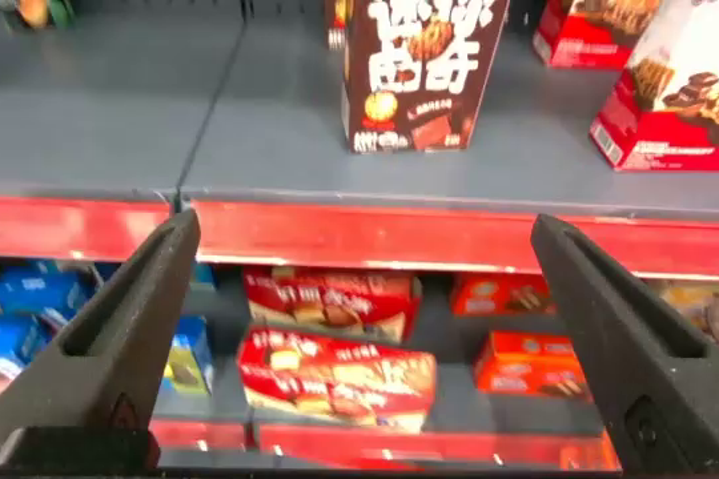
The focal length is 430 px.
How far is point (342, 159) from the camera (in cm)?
30.0
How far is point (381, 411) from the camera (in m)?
0.54
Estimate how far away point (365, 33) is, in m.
0.25
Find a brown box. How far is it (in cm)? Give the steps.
Pixel: (428, 67)
Endpoints: (344, 77), (487, 77)
Apparent size = 487 − 344 = 143 px
Actual size ≈ 9.1 cm
Distance from the camera = focal length × actual size ÷ apparent size = 430 × 9.1 ÷ 143 = 27.4 cm
